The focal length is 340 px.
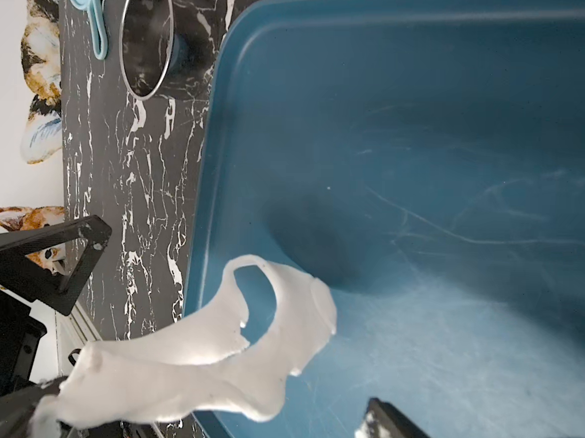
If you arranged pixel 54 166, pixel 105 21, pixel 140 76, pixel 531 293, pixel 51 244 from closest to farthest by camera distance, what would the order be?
pixel 531 293 < pixel 51 244 < pixel 140 76 < pixel 105 21 < pixel 54 166

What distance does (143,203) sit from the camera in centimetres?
30.6

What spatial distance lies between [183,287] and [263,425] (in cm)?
11.8

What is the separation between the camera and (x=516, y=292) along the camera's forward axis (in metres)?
0.136

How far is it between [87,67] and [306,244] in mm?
355

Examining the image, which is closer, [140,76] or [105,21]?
[140,76]

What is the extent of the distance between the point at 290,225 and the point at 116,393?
0.122 m

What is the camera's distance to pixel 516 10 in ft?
0.423

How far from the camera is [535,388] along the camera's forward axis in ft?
0.443

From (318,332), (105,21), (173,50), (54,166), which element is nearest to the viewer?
(318,332)

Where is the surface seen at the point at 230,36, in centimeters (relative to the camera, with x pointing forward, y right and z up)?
(19.7, -3.8, 10.0)

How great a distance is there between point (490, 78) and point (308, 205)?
0.274ft

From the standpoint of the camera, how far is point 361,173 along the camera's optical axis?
16.4 cm

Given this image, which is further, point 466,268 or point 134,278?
point 134,278

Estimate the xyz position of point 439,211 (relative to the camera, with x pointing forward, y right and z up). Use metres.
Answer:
(0.147, 0.053, 0.002)

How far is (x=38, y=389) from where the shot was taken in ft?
0.333

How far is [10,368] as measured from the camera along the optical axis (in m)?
0.155

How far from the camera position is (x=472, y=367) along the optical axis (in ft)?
0.476

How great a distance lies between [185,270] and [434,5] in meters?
0.223

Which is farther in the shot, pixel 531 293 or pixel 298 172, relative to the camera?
pixel 298 172

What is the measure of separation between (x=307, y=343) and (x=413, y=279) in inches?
1.99

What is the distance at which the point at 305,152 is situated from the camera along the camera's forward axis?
7.17 inches

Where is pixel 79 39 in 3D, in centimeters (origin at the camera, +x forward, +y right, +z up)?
(36.8, -26.0, 20.9)
